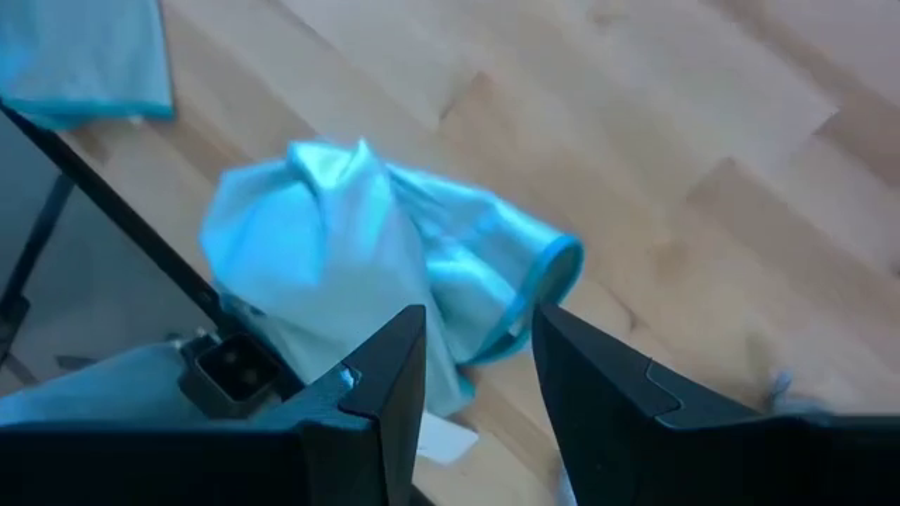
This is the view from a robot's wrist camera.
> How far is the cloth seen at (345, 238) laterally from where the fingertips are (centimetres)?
left 6.2 cm
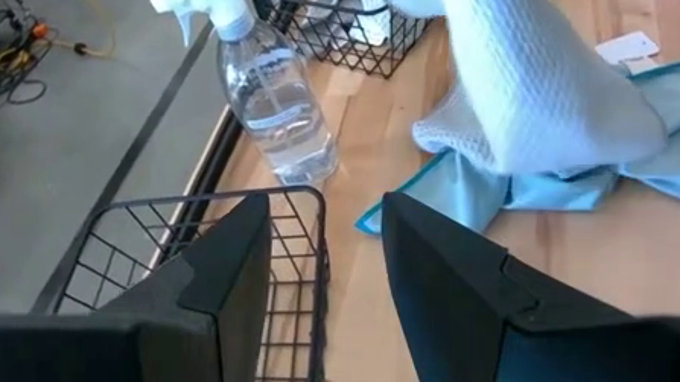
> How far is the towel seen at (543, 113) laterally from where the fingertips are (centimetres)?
right 16.6 cm
